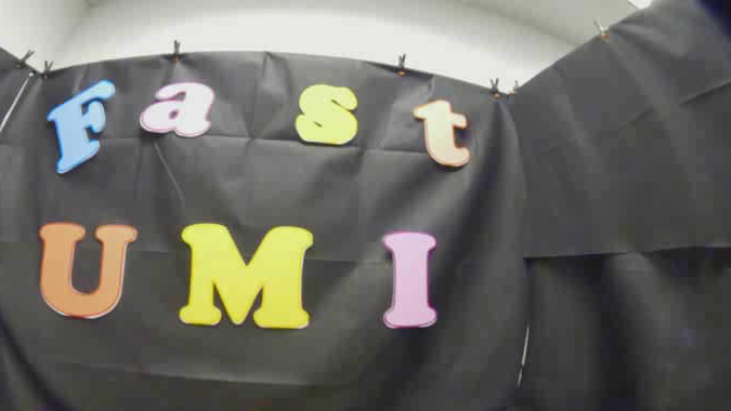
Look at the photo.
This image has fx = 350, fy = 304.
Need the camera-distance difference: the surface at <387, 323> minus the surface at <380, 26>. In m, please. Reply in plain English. About -0.389 m.
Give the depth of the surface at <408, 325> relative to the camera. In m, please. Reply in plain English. The camera is 0.929 m from the surface at <408, 325>.
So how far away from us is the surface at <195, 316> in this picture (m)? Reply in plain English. Around 0.797 m.
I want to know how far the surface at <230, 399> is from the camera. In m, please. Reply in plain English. The surface at <230, 399> sits about 0.738 m away.
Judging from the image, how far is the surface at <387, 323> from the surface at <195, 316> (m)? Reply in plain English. My estimate is 0.531 m.
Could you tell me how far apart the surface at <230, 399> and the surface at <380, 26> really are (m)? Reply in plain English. Estimated: 1.653 m.
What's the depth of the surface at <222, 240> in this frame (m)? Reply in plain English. It's roughly 0.884 m from the lens.
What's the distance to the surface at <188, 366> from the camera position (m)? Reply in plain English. About 0.742 m from the camera.
